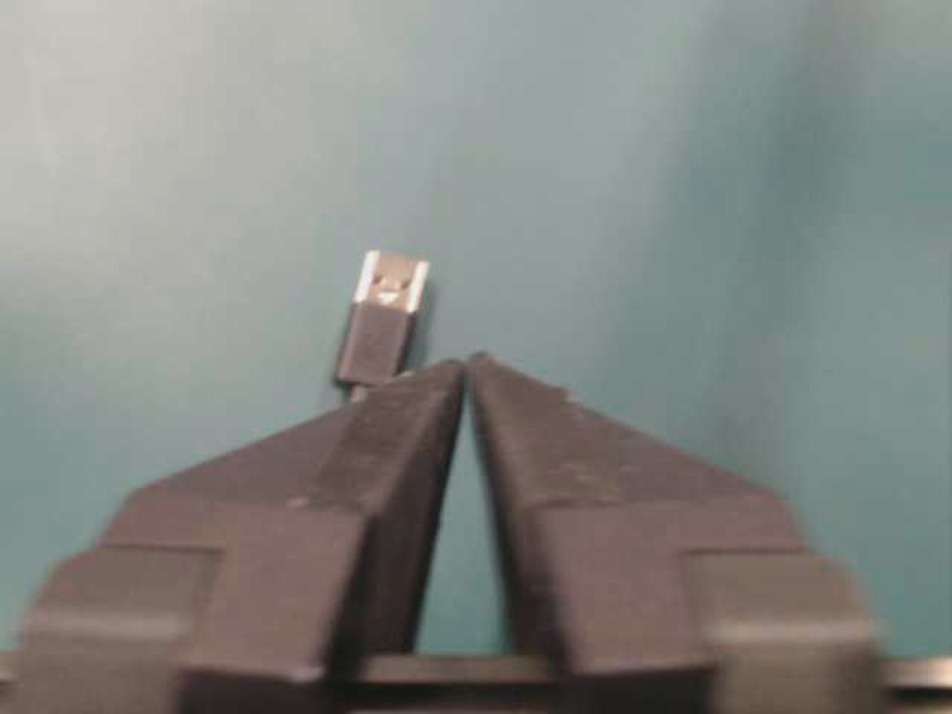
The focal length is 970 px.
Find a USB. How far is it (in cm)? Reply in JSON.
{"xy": [383, 319], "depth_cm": 19.9}
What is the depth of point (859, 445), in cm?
18.8
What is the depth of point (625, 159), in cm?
22.3
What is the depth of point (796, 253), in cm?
21.0
